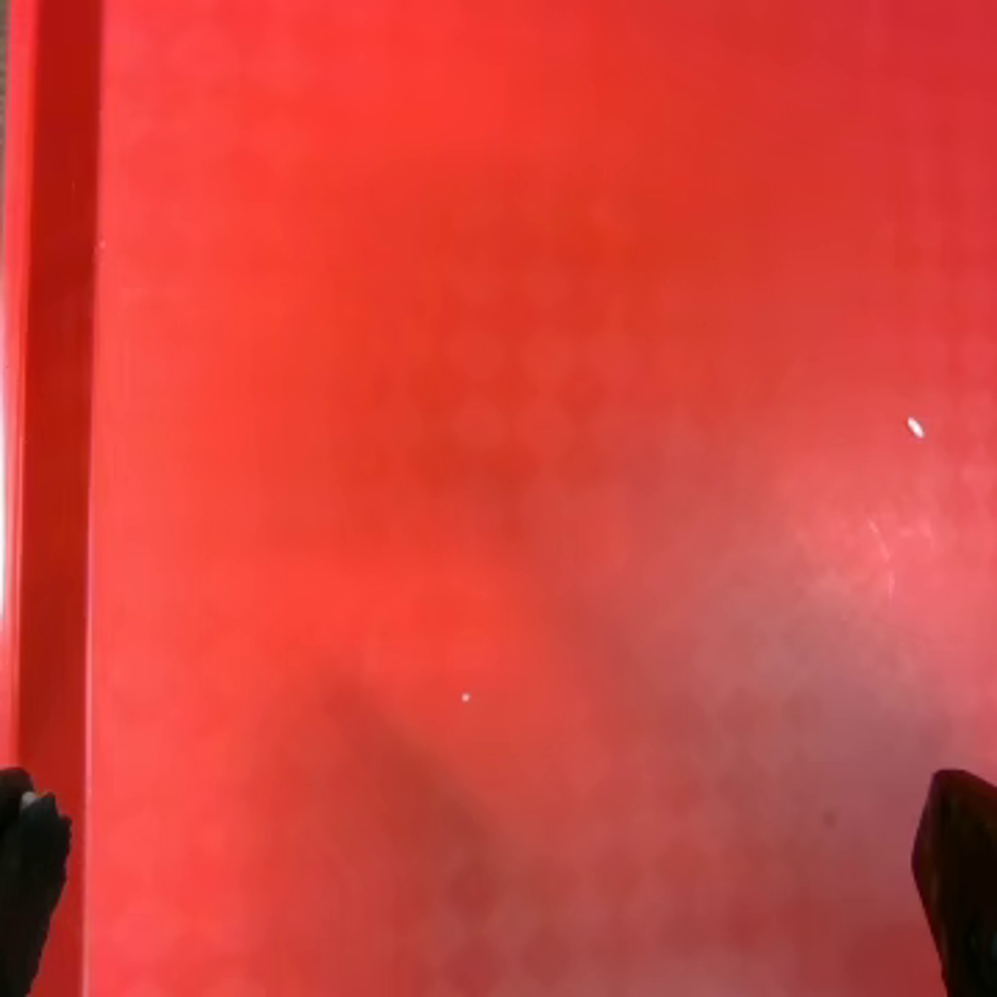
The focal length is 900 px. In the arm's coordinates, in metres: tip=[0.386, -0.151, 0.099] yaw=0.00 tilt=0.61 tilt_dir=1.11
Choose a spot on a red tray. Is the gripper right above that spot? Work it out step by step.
Red tray: pixel (297, 333)
Where the gripper would land: (341, 693)
Gap right in the picture ≈ -0.012 m
Gap up in the picture ≈ 0.077 m
Picture right, in the arm's axes = (cos(yaw), sin(yaw)) = (cos(0.00), sin(0.00)) = (1.000, 0.000)
Picture up, in the arm's axes = (-sin(yaw), cos(yaw)) = (0.000, 1.000)
Move = gap right × picture right + gap up × picture up = -0.012 × (1.000, 0.000) + 0.077 × (0.000, 1.000) = (-0.012, 0.077) m
New position = tip + move = (0.386, -0.151) + (-0.012, 0.077) = (0.374, -0.074) m
Distance to move = √((-0.012)² + 0.077²) = 0.078 m
Lined up (within 0.02 m)? 0.078 ≥ 0.02, so no
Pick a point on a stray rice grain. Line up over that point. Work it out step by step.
Stray rice grain: pixel (918, 427)
Where the gripper would land: (341, 693)
Gap right in the picture ≈ 0.154 m
Gap up in the picture ≈ 0.067 m
Picture right, in the arm's axes = (cos(yaw), sin(yaw)) = (cos(0.00), sin(0.00)) = (1.000, 0.000)
Picture up, in the arm's axes = (-sin(yaw), cos(yaw)) = (0.000, 1.000)
Move = gap right × picture right + gap up × picture up = 0.154 × (1.000, 0.000) + 0.067 × (0.000, 1.000) = (0.154, 0.067) m
New position = tip + move = (0.386, -0.151) + (0.154, 0.067) = (0.540, -0.084) m
Distance to move = √(0.154² + 0.067²) = 0.168 m
Already lined up (within 0.02 m)? 0.168 ≥ 0.02, so no
